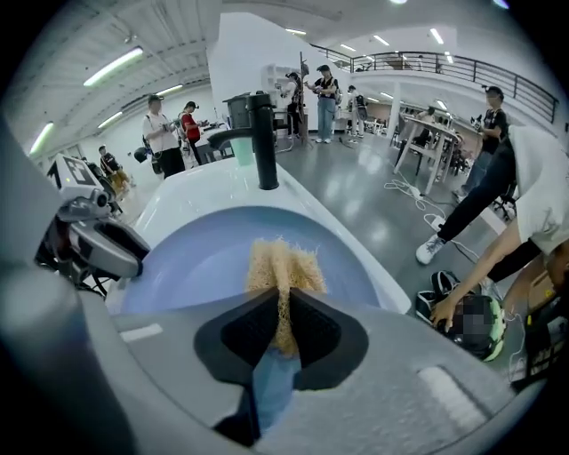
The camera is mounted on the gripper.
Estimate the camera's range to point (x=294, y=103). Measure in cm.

241.7 centimeters or so.

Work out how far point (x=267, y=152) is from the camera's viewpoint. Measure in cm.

It's about 23.2 centimeters away.

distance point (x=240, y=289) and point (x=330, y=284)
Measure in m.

~0.094 meters

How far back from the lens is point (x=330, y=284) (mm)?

Looks like 115 millimeters.

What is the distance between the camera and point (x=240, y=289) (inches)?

Roughly 5.3 inches.

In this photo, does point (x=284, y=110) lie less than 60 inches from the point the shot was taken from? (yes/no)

No.

